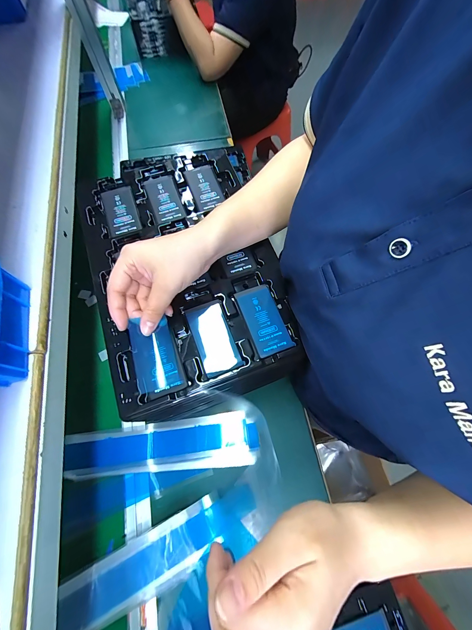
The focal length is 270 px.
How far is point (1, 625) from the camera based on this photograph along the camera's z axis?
0.234 meters

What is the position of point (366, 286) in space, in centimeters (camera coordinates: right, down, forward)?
(8.9, -2.0, 18.1)

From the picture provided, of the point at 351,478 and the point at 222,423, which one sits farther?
the point at 351,478

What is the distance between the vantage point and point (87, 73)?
812 mm

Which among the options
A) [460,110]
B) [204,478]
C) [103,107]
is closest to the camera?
[460,110]

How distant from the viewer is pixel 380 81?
16.8 centimetres

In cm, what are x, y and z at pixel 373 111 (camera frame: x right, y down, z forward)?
(9.3, -13.7, 17.4)

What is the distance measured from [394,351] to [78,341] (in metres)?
0.569

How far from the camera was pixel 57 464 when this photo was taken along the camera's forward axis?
35.9 cm

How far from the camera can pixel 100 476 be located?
46.9cm

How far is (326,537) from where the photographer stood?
183mm

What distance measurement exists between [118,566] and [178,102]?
1231 mm

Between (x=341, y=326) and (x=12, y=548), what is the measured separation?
1.159 ft

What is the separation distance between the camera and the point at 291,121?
3.817 feet

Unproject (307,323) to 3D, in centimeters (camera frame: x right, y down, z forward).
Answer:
(6.5, 0.7, 24.2)

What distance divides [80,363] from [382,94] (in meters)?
0.595

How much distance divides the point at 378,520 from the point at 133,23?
1303 mm

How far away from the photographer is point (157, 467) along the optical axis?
47.4 cm

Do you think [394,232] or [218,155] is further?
[218,155]

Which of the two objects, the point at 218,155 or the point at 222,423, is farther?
the point at 222,423

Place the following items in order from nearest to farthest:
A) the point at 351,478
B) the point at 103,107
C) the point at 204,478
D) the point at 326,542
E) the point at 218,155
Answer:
the point at 326,542 < the point at 218,155 < the point at 204,478 < the point at 103,107 < the point at 351,478

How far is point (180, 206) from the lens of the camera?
375 mm

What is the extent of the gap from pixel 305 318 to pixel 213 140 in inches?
28.58
